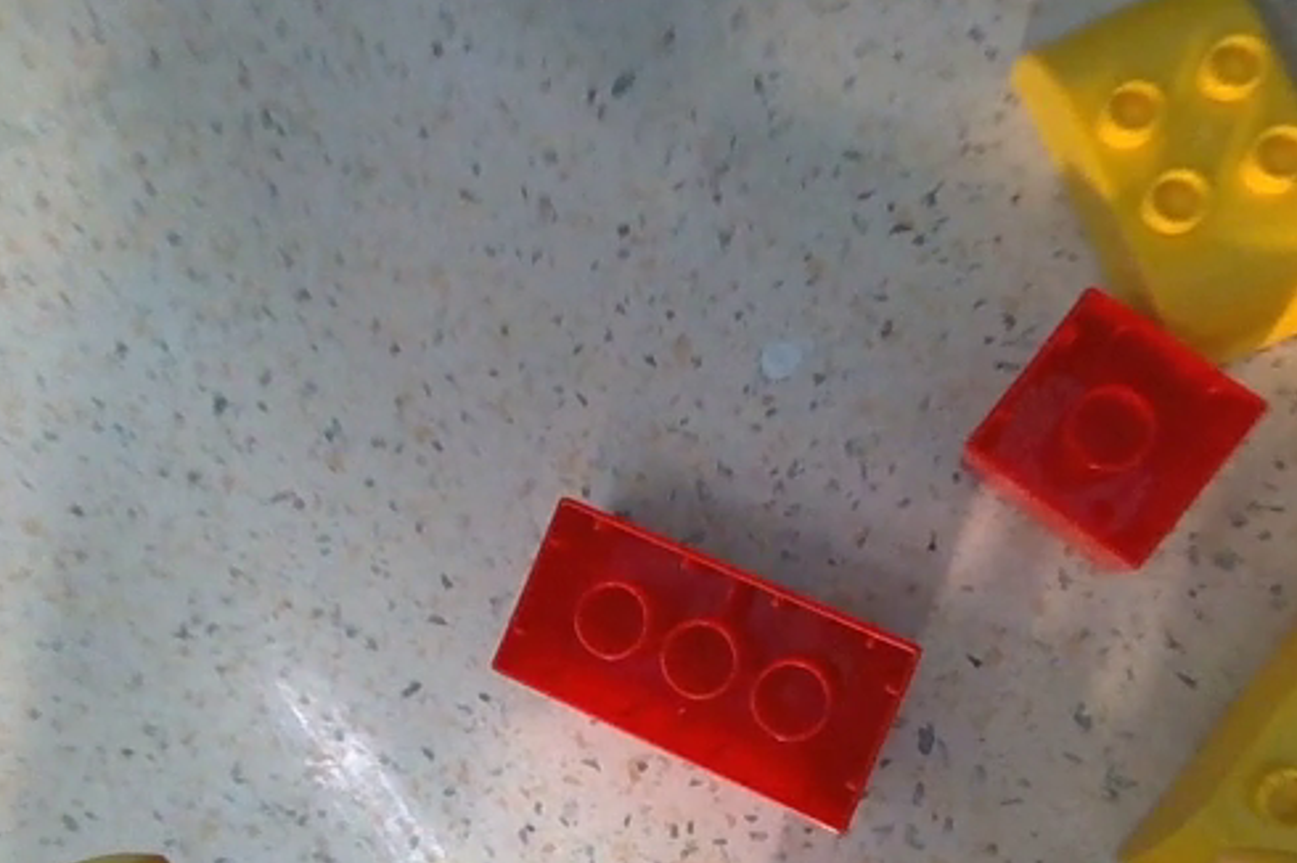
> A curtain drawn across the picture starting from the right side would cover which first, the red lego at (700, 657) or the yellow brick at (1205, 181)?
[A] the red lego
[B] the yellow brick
B
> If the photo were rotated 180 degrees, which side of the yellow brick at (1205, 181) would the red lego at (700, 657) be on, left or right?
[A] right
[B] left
A
